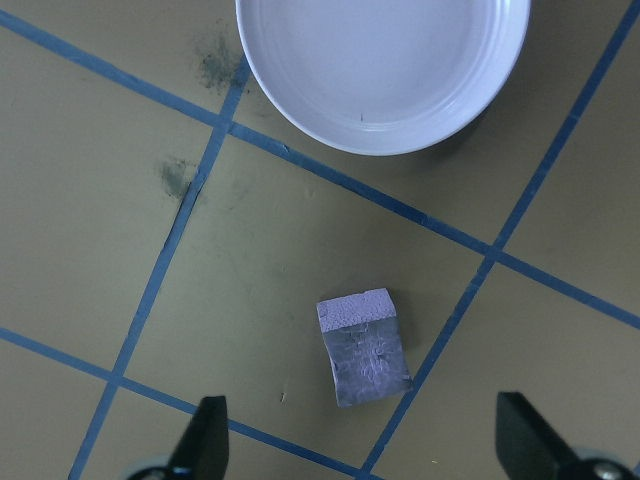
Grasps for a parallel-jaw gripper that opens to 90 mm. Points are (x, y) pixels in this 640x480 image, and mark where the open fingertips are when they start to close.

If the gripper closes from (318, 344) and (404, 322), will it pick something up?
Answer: Yes

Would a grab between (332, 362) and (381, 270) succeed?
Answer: No

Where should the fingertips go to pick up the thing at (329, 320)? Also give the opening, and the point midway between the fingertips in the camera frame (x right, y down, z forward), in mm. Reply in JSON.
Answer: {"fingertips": [[316, 354], [410, 332]], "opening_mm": 75, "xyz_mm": [30, 83, 361]}

